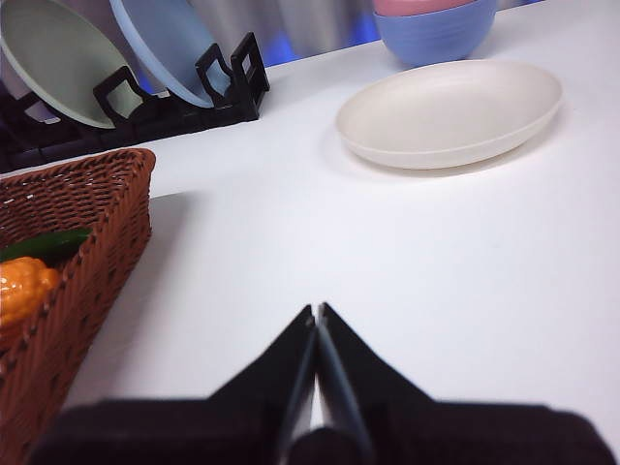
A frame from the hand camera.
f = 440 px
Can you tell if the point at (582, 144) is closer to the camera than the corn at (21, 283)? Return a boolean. False
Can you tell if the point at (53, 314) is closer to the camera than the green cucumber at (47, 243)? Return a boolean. True
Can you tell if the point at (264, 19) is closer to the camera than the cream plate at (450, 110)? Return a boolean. False
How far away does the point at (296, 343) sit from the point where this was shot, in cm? ~10.2 centimeters
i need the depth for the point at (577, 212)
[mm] ~287 millimeters
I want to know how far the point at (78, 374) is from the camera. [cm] ~27.5 centimeters
